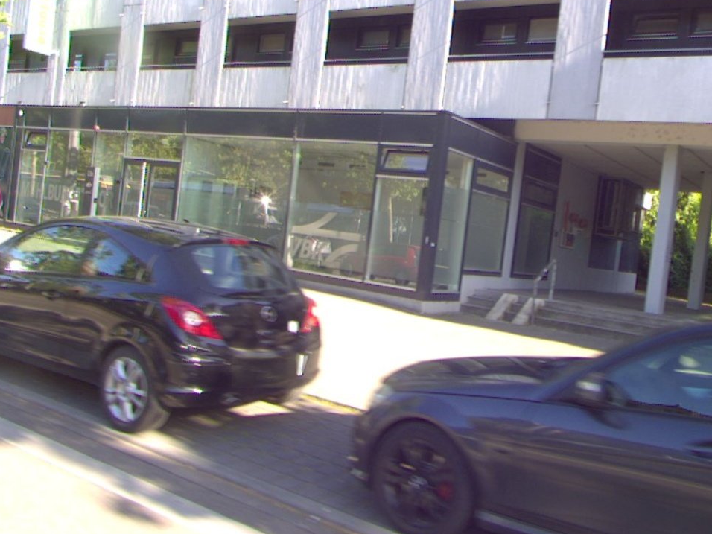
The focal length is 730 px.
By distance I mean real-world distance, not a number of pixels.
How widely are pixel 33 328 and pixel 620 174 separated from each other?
19.6 metres

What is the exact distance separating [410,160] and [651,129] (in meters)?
5.94

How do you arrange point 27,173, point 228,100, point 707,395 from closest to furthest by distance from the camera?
point 707,395
point 228,100
point 27,173

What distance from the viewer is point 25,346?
623 cm

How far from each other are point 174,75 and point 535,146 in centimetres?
1195

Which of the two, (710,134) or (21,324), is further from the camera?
(710,134)

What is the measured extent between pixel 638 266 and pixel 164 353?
28911 mm

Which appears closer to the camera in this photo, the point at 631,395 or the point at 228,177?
the point at 631,395

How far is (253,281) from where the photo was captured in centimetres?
588

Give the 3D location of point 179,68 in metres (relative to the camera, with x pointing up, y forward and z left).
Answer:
(6.02, 23.94, 5.45)

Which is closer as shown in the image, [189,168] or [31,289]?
[31,289]

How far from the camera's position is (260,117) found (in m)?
18.7

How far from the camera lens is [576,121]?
17191mm

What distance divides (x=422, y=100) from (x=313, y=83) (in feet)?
12.2

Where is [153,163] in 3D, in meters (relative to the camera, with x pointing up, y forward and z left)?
(2.76, 21.09, 5.52)

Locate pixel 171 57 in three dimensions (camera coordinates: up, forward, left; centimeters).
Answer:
(700, 2648, 633)

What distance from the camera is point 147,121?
21.3 m

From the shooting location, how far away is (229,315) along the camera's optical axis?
18.1ft

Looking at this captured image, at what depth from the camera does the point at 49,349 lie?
6172mm

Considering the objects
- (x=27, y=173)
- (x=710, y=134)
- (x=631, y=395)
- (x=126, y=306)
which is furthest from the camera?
(x=27, y=173)

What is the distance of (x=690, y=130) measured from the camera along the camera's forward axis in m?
15.5

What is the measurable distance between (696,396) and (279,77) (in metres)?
18.3

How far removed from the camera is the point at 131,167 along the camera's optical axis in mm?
23849
